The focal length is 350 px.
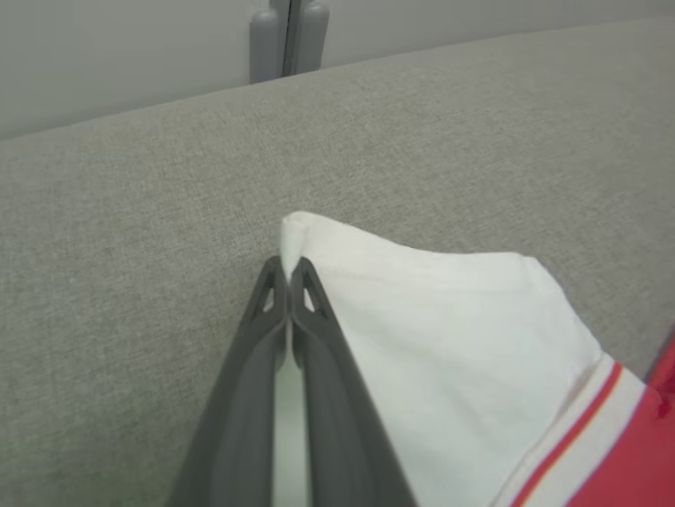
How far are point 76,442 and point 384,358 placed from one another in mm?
111

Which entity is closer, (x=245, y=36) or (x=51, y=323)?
(x=51, y=323)

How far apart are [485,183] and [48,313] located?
208 mm

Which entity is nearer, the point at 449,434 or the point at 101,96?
the point at 449,434

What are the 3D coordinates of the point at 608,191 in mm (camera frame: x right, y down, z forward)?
(144, -33, 196)

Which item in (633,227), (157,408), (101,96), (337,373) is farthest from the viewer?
(101,96)

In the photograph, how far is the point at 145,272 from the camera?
0.136 m

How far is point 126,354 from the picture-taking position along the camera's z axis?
0.398ft

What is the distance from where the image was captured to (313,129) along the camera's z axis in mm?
187

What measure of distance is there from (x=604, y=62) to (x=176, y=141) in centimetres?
31.0

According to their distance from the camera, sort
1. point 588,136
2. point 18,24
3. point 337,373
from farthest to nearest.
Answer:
1. point 18,24
2. point 588,136
3. point 337,373

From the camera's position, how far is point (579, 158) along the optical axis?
8.06 inches

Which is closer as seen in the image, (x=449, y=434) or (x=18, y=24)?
(x=449, y=434)

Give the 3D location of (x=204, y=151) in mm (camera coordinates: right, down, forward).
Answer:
(-68, -53, 170)

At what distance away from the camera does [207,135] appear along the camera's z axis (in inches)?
6.91

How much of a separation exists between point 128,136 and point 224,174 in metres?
0.060

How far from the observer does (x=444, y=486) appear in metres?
0.118

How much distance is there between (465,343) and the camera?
0.138 meters

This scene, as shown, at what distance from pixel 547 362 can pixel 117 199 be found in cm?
19.4

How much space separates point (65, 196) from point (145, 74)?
0.344 metres

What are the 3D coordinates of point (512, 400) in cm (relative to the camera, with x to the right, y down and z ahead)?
(6.2, 5.3, 13.2)

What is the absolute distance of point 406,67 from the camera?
0.229 meters

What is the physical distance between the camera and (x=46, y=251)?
5.23 inches
